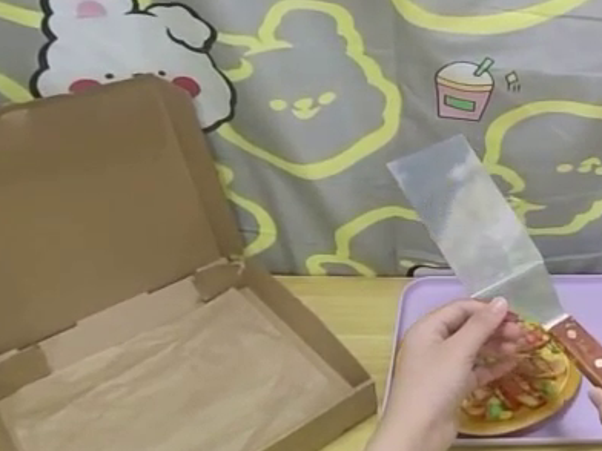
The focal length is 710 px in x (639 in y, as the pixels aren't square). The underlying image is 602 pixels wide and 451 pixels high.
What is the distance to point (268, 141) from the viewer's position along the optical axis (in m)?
0.718

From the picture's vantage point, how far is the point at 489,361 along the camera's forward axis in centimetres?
53.8

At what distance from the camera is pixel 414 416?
0.476 m

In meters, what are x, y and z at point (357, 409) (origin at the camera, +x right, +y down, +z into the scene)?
(0.049, 0.171, 0.629)

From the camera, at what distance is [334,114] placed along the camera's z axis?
2.275 ft

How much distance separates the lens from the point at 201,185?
787 millimetres

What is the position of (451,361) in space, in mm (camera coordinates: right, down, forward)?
(100, 104, 490)

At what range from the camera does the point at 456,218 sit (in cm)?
55.6

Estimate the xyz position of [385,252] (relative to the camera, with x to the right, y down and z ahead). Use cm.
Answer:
(8.8, 3.3, 77.7)

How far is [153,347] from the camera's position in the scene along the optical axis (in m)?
0.765

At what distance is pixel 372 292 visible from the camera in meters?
0.766

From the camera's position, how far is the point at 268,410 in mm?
675

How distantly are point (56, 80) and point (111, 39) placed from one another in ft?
0.225
